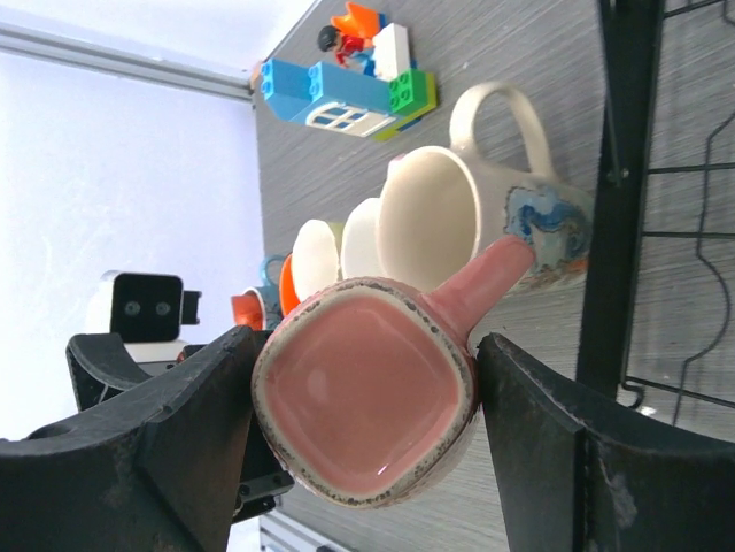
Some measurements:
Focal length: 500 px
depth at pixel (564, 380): 0.100 m
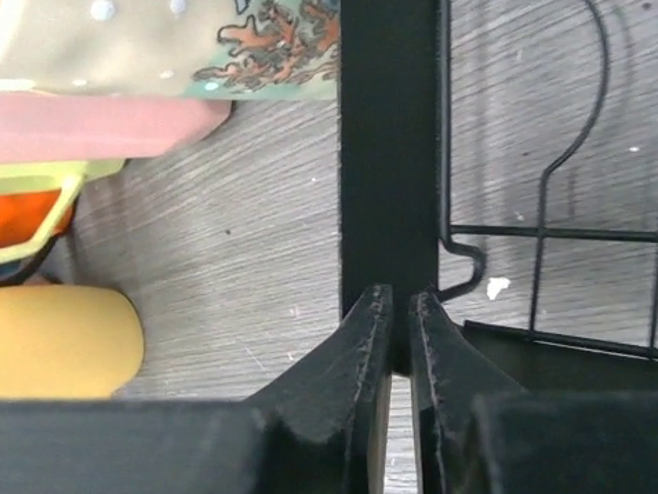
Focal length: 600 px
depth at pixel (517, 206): 0.202 m
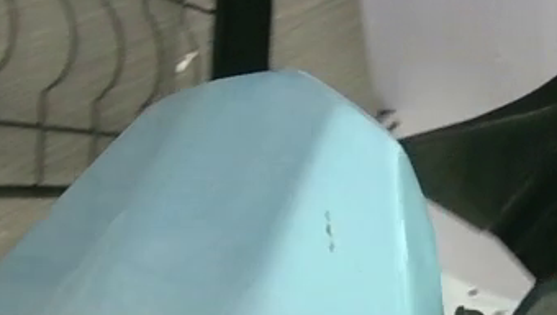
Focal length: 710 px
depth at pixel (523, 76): 0.730 m
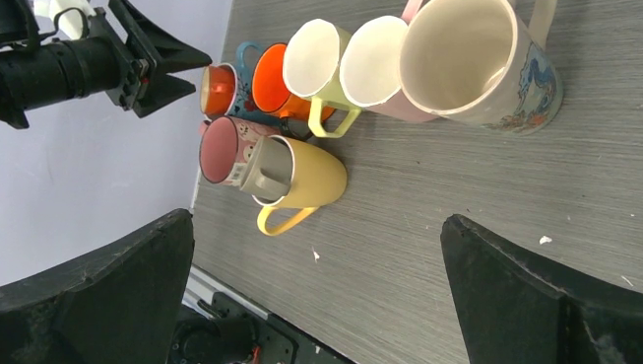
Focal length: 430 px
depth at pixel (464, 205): 0.424 m
